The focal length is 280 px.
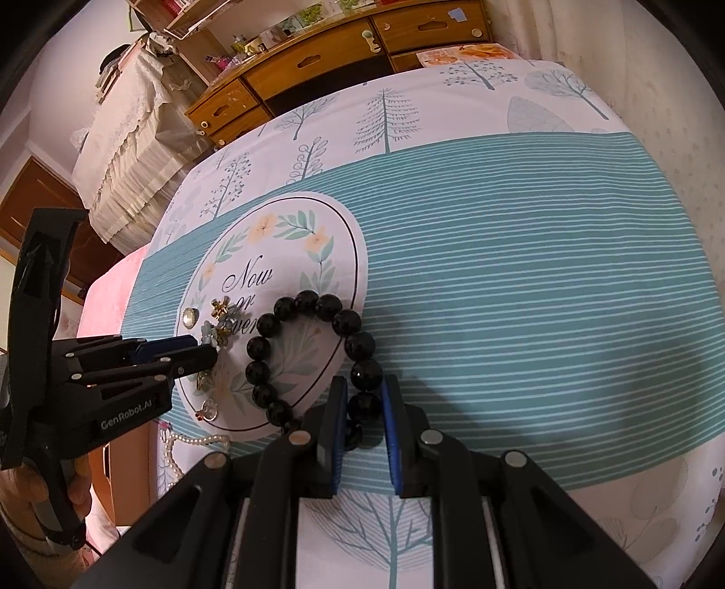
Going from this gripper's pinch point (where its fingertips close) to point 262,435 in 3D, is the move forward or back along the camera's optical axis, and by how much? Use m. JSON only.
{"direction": "forward", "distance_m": 0.020}

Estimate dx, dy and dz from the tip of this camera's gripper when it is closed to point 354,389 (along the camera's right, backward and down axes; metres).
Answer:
(-0.006, -0.007, 0.002)

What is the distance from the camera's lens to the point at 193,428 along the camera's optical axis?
0.17m

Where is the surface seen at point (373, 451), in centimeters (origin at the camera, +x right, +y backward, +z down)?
(0.5, -12.3, 6.7)

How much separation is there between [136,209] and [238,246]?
1.65 meters

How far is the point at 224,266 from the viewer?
227mm

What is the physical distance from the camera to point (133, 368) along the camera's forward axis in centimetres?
11.2

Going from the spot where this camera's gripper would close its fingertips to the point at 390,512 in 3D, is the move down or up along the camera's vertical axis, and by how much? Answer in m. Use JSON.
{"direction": "down", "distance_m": 0.059}

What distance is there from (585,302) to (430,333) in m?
0.08

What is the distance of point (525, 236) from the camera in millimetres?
130

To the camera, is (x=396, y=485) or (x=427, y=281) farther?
(x=427, y=281)

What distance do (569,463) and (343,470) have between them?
11.0cm

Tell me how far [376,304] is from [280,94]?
3.461 feet

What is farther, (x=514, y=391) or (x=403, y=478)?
(x=514, y=391)

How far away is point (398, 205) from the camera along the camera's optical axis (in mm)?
172

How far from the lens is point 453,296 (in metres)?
0.14

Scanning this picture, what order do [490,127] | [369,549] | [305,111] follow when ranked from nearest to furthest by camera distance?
1. [369,549]
2. [490,127]
3. [305,111]

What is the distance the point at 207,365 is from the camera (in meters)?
0.18

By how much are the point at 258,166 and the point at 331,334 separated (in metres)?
0.25

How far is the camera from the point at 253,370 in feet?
0.51

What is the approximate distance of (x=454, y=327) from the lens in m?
0.13

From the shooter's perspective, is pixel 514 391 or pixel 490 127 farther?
pixel 490 127

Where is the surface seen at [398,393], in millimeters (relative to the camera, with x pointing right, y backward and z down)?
(13, -103, 31)

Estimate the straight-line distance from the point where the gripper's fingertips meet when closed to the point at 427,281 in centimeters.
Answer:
6.4

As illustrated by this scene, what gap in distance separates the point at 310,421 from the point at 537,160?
8.09 inches

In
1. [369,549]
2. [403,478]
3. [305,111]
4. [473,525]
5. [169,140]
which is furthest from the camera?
[169,140]

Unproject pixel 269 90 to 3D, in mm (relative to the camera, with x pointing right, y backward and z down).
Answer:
(-344, -728, -808)
